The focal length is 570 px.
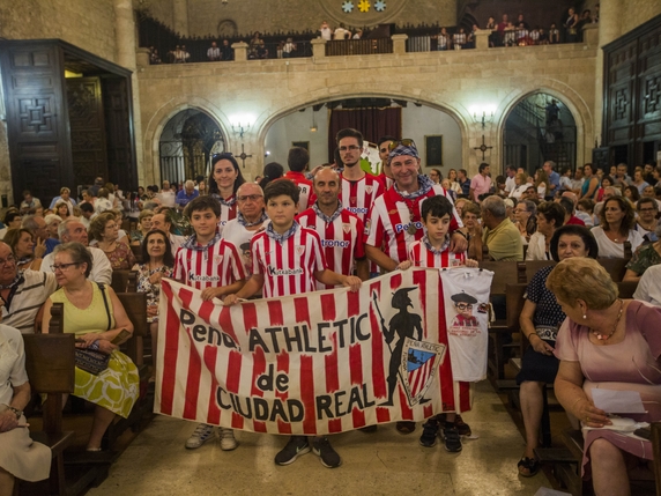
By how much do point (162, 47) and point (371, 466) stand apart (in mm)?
19872

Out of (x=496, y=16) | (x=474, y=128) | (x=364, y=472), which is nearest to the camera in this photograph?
(x=364, y=472)

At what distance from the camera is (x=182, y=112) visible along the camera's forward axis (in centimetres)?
1953

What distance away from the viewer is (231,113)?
702 inches

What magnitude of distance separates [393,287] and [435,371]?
0.58m

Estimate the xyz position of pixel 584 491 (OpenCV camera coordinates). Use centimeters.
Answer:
(116, 112, 263)

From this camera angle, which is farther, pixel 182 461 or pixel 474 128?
pixel 474 128

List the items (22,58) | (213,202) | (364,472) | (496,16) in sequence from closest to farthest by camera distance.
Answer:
(364,472), (213,202), (22,58), (496,16)

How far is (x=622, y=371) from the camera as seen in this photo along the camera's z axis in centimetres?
245

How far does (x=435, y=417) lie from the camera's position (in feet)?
12.0

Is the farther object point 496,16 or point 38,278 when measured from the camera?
point 496,16

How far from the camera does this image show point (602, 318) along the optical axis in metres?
2.45

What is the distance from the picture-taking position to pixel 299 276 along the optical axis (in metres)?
3.50

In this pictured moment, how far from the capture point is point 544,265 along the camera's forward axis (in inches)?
165

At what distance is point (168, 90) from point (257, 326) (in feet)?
53.1

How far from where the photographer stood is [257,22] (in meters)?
23.6

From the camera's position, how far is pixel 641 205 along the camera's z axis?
19.5 ft

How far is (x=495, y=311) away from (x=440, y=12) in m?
21.2

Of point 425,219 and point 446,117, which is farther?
point 446,117

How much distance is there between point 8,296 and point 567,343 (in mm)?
3311

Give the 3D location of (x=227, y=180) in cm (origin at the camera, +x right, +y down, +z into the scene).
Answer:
(-82, -53, 449)

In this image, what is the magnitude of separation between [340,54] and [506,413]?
15.2 m

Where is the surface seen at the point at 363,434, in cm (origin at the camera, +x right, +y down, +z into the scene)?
(22, 122, 373)
